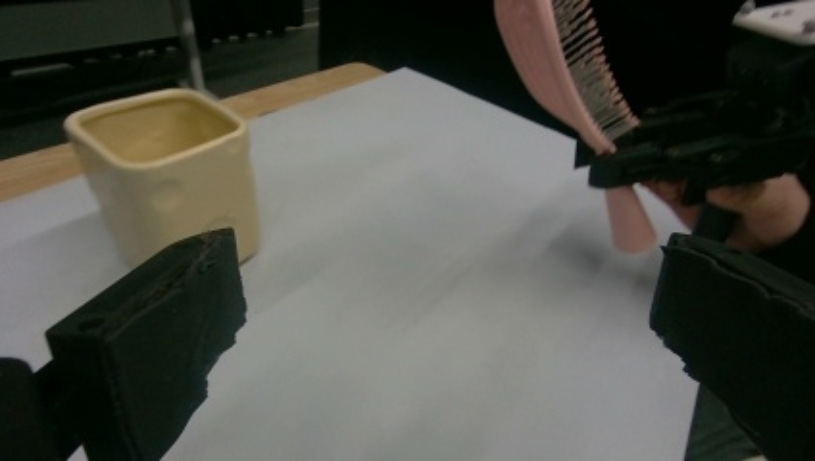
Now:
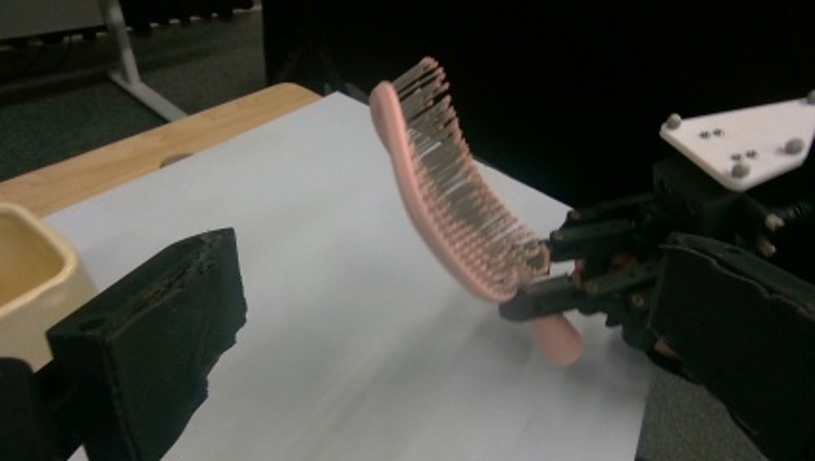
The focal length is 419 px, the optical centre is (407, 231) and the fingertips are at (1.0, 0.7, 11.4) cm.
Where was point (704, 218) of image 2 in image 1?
[777, 81]
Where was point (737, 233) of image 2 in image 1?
[804, 96]
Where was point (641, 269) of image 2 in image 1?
[716, 140]
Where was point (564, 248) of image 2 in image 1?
[644, 132]
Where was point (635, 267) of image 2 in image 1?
[711, 139]
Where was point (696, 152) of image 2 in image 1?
[769, 25]
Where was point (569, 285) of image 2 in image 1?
[653, 151]
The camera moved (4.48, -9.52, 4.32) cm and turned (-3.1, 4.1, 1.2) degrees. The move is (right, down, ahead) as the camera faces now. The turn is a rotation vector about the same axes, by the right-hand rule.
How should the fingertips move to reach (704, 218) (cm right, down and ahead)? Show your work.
Same point in image 1: (777, 81)
Lens distortion: small
Corrected for the turn = (777, 81) rotated by (3.1, -4.1, -1.2) degrees = (730, 57)
Disparity in y = 57 − 218 = -161 px
Pixels from centre = 57 − 231 = -174 px
Depth = (focal length × move down − pixels from centre × move ahead) / disparity = (419 × (-9.52) − (-174) × 4.32) / (-161) = (-3988.88 − (-751.68)) / (-161) = -3237.2 / (-161) = 20.1 cm
Right of the camera ≈ 14.4 cm
Down from the camera ≈ -0.6 cm
Offset = (right, down, depth) − fingertips = (14.4, -0.6, 20.1) − (1.0, 0.7, 11.4) = (13.4, -1.3, 8.7) cm
Between the fingers? no
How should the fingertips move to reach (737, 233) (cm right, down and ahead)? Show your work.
Same point in image 1: (804, 96)
Lens distortion: small
Corrected for the turn = (804, 96) rotated by (3.1, -4.1, -1.2) degrees = (754, 72)
Disparity in y = 72 − 233 = -161 px
Pixels from centre = 72 − 231 = -159 px
Depth = (focal length × move down − pixels from centre × move ahead) / disparity = (419 × (-9.52) − (-159) × 4.32) / (-161) = (-3988.88 − (-686.88)) / (-161) = -3302 / (-161) = 20.5 cm
Right of the camera ≈ 16.3 cm
Down from the camera ≈ 0.1 cm
Offset = (right, down, depth) − fingertips = (16.3, 0.1, 20.5) − (1.0, 0.7, 11.4) = (15.3, -0.6, 9.1) cm
Between the fingers? no
